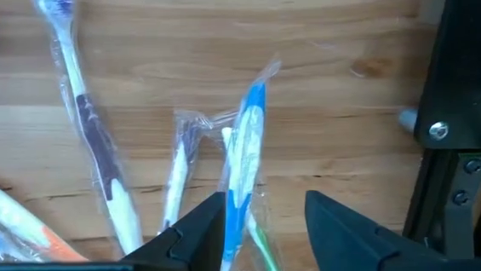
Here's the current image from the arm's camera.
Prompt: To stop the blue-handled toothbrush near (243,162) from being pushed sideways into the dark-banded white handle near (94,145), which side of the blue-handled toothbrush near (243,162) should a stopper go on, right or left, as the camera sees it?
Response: Left

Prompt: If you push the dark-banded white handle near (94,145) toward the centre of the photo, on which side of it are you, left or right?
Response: Left

